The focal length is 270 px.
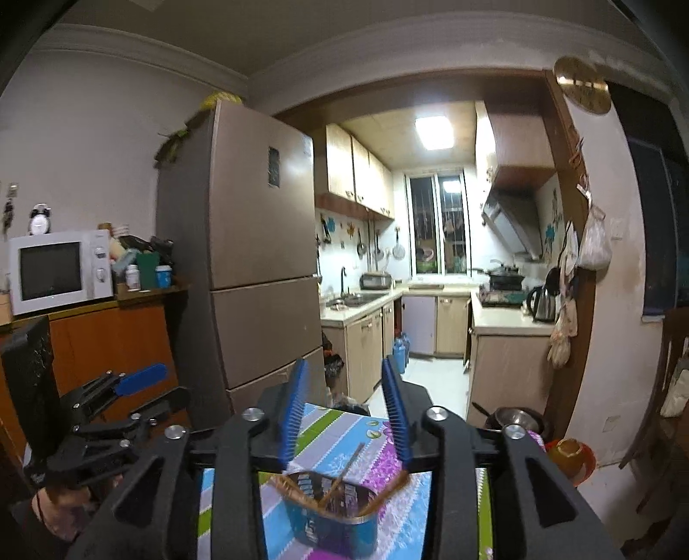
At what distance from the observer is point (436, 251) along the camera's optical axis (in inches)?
129.30

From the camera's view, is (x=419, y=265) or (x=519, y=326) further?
(x=419, y=265)

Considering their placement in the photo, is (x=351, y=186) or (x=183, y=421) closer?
(x=183, y=421)

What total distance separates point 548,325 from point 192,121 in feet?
6.44

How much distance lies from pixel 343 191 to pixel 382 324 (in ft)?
3.82

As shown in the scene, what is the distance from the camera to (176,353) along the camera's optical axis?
39.48 inches

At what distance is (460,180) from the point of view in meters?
3.01

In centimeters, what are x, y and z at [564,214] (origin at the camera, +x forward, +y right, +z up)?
(99.3, 112.8, 35.5)

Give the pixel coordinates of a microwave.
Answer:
(59, 271)

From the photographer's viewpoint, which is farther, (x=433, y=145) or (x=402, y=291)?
(x=402, y=291)

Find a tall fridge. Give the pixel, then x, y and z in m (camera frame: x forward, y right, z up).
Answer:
(258,258), at (0.932, -0.310, 0.079)

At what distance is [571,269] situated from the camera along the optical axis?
2.850ft

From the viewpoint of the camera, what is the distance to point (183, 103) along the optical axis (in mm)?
1100

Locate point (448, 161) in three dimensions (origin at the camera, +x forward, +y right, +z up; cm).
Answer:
(287.2, 126.8, 146.2)

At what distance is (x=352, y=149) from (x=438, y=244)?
1.72 meters

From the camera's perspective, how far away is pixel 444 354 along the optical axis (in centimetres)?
277.6

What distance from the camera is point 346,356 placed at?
1.69 meters

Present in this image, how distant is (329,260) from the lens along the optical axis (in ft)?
8.44

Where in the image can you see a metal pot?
[514,421]

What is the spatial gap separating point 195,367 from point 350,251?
2.27m

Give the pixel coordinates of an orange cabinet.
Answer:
(107,345)
